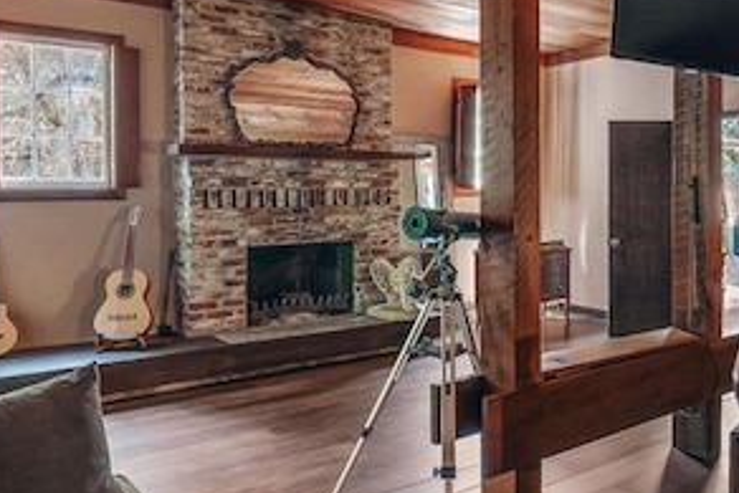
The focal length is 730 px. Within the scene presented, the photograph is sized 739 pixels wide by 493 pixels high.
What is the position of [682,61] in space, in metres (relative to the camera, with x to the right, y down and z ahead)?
(1.21, -0.71, 2.66)

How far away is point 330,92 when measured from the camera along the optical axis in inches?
223

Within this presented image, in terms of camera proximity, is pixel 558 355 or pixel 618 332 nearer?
pixel 558 355

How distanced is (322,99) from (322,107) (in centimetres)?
6

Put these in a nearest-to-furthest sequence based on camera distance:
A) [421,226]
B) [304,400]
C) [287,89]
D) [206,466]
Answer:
[421,226], [206,466], [304,400], [287,89]

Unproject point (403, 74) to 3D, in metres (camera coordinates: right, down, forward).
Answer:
(0.32, -1.53, 6.37)

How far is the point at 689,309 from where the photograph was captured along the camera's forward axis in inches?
135

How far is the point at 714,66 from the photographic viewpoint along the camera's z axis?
2.76 m

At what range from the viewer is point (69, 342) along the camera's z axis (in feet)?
16.8

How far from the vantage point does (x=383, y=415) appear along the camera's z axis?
4.20 m

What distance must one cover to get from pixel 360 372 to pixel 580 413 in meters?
2.46

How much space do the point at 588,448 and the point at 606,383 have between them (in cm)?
82

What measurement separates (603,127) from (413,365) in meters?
2.96

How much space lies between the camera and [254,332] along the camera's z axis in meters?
5.32

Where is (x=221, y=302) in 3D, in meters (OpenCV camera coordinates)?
(-1.00, 0.37, 5.37)

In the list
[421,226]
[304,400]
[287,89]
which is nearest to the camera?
[421,226]

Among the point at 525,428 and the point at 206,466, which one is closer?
the point at 525,428

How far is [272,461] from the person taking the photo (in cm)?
361

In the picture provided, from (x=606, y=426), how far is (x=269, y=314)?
129 inches

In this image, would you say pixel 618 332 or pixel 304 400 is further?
pixel 618 332

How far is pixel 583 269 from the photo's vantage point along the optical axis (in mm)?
6810

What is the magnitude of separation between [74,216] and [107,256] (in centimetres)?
34

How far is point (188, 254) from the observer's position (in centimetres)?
525
